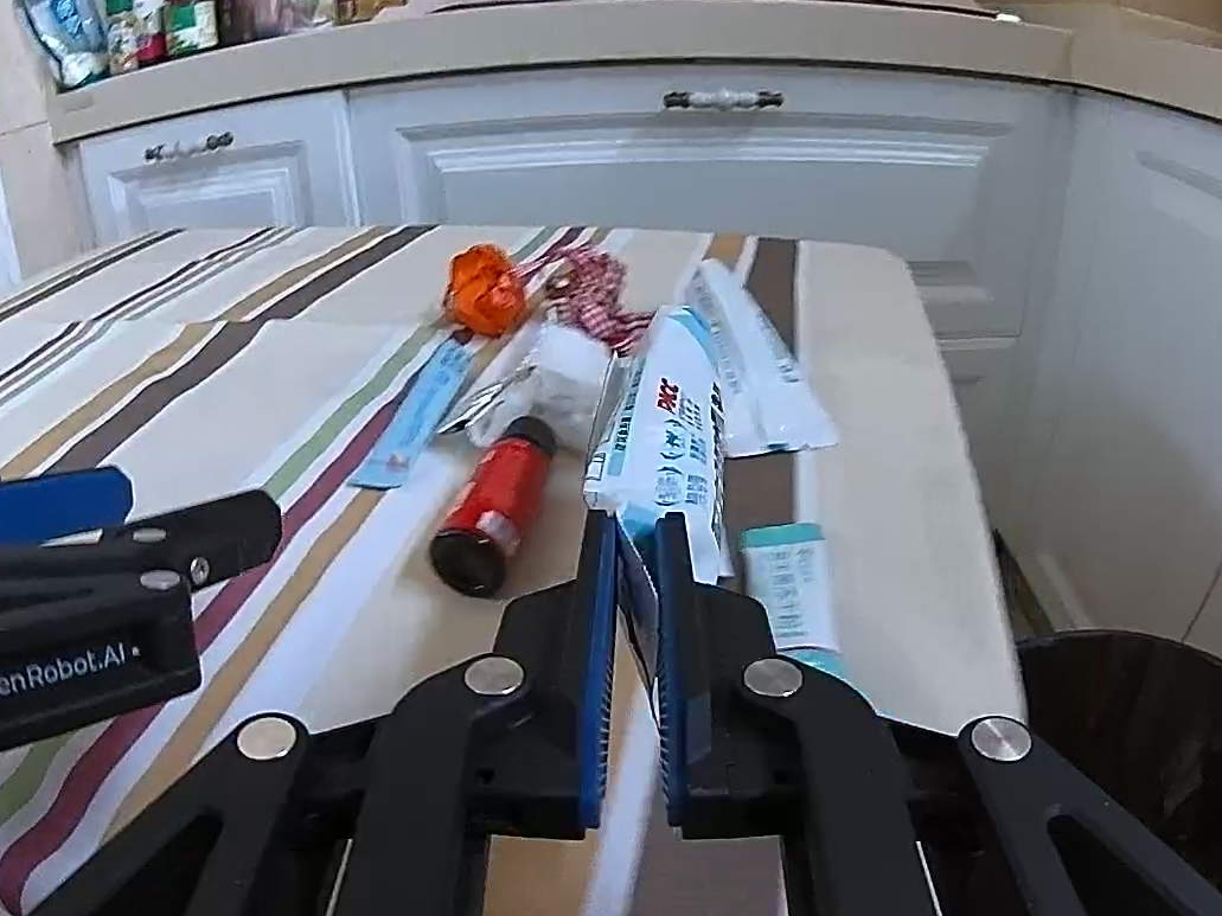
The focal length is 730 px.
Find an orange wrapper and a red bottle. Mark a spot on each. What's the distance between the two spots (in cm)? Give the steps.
Orange wrapper: pixel (487, 299), depth ~ 34.7 cm
Red bottle: pixel (473, 550), depth ~ 19.0 cm
Offset in the image plane ~ 8.5 cm
Depth offset = 34.7 - 19.0 = 15.7 cm
Straight-line distance = sqrt(offset in the image plane**2 + depth offset**2) = sqrt(8.5**2 + 15.7**2) = 17.9 cm
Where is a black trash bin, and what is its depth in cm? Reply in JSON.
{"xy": [1198, 748], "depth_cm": 31.0}
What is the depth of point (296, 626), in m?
0.181
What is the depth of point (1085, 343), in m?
0.732
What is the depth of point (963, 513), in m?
0.221
